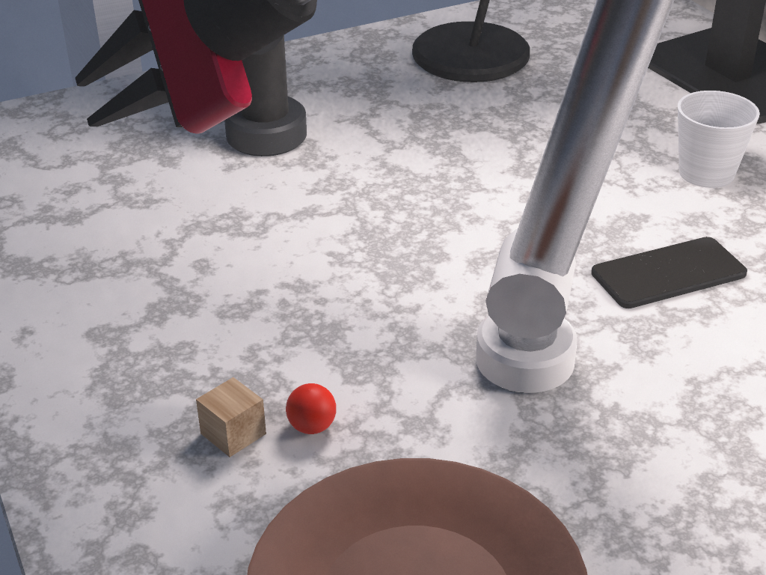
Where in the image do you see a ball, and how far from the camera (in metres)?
(310,408), 0.959 metres

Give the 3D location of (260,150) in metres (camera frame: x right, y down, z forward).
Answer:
(-0.139, -0.155, 1.340)

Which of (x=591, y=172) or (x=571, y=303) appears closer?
(x=591, y=172)

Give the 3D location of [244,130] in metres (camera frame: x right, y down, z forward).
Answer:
(-0.155, -0.176, 1.331)

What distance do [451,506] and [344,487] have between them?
0.274 ft

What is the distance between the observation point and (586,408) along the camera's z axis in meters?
1.009

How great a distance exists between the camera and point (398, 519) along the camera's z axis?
0.902m

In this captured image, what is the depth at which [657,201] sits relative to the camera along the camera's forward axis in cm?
126.8

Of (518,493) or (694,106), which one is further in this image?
(694,106)

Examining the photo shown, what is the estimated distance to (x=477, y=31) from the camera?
151.8 centimetres

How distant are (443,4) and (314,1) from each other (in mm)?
2849

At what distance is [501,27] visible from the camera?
62.16 inches

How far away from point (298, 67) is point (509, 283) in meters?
0.666

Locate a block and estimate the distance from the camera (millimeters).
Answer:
(231, 416), 947 millimeters

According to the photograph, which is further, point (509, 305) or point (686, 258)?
point (686, 258)

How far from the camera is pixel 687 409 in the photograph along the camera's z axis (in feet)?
3.304

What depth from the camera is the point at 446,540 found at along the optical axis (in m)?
0.887

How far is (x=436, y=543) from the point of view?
885mm

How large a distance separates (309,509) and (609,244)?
0.473m
